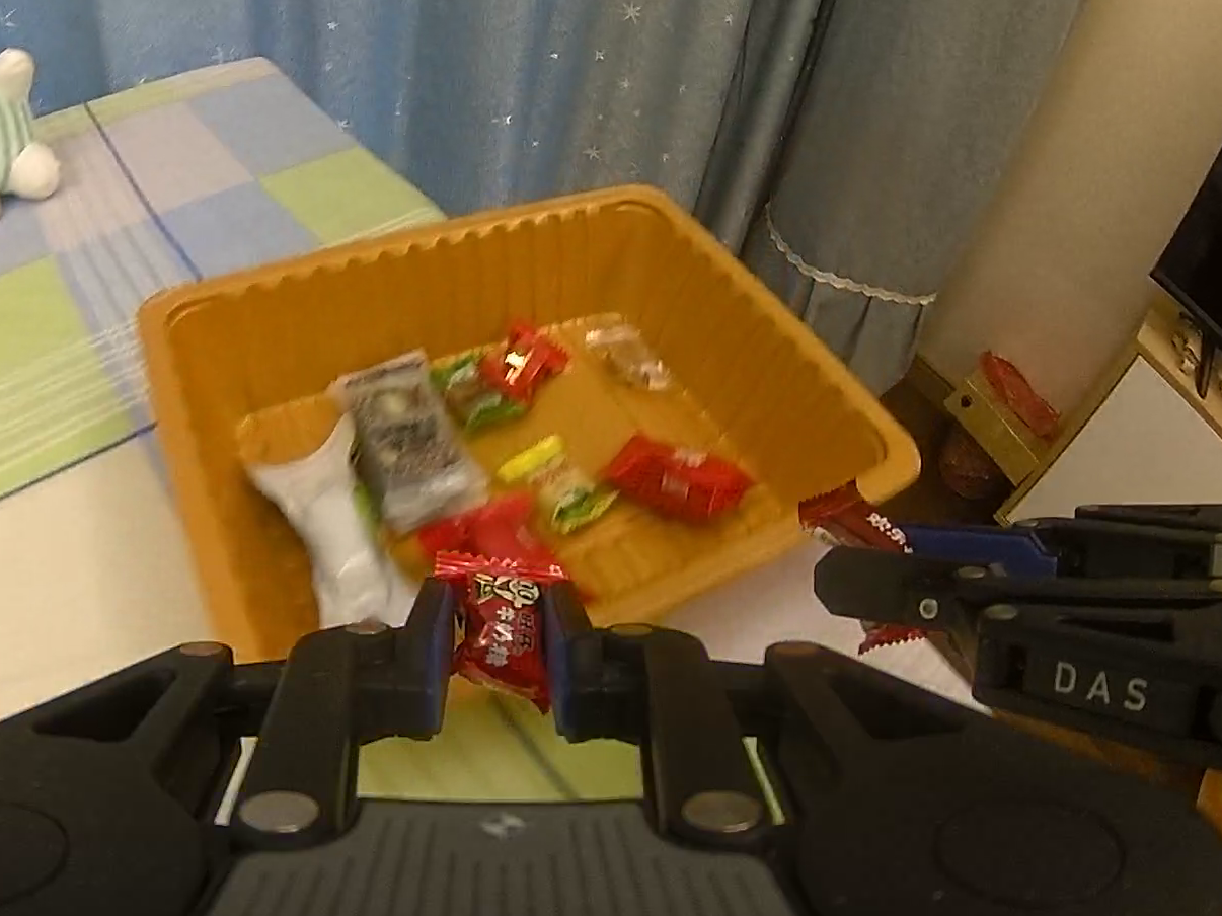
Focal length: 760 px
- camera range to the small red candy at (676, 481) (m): 0.311
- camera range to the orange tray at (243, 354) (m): 0.326
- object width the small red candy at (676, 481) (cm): 2.9
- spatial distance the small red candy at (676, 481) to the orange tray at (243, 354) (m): 0.197
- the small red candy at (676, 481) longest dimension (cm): 5.8
